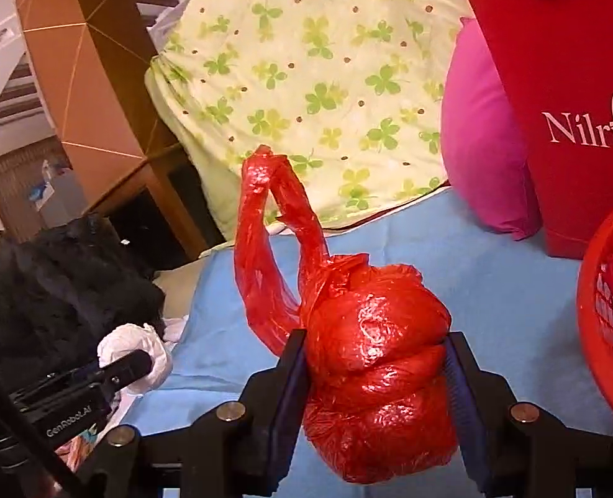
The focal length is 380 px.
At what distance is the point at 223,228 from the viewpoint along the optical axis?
4.592 ft

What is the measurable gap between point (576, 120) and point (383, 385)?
305 millimetres

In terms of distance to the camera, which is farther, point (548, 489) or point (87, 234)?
point (87, 234)

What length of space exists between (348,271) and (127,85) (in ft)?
4.50

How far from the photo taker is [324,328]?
0.11 m

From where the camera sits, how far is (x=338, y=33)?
1.02 metres

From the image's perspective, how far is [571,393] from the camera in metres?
0.24

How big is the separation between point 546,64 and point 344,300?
29.0cm

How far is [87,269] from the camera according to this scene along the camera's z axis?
939mm

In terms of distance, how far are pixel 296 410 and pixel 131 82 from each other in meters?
1.43

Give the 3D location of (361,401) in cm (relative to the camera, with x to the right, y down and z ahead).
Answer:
(1.5, 4.5, 10.4)

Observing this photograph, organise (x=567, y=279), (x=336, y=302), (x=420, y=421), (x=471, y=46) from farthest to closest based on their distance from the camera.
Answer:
(x=471, y=46)
(x=567, y=279)
(x=336, y=302)
(x=420, y=421)

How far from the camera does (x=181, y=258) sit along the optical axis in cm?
131.4

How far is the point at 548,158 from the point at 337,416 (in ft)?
1.14

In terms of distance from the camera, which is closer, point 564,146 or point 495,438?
point 495,438

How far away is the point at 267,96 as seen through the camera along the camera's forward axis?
115.6 centimetres

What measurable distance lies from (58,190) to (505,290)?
4706 mm

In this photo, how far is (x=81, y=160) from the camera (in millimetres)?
1263

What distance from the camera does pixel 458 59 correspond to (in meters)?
0.60

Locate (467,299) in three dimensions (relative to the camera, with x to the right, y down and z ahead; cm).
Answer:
(19.4, 6.3, 43.3)

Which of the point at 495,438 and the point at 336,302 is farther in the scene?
the point at 336,302

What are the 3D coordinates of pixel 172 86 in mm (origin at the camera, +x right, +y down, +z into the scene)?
(-505, -574, 1232)

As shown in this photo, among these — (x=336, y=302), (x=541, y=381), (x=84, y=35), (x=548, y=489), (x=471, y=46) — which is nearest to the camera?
(x=548, y=489)
